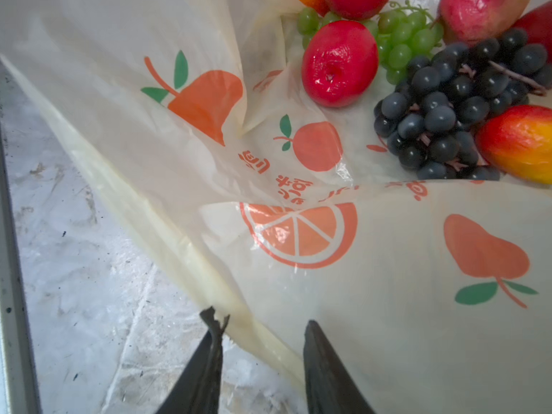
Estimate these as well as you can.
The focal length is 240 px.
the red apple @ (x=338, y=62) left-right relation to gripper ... right
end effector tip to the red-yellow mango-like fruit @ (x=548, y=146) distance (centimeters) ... 23.1
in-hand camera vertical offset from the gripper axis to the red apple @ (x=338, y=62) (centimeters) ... up: 9.1
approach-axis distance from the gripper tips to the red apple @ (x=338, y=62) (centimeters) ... 14.3
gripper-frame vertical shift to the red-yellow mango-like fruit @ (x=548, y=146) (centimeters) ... up: 4.1
